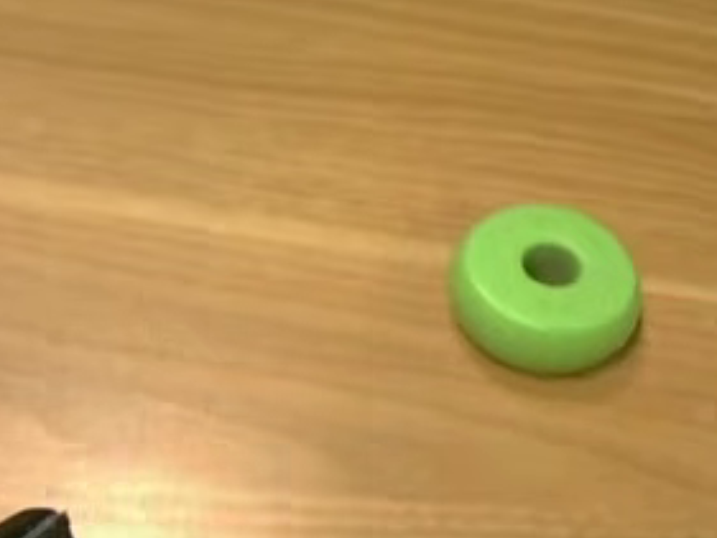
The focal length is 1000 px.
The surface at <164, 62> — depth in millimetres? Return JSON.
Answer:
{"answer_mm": 351}
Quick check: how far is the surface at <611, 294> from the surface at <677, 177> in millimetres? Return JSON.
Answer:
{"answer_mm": 87}
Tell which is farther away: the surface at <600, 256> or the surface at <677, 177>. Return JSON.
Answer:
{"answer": "surface at <677, 177>"}
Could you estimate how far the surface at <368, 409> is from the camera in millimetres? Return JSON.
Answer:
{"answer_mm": 254}
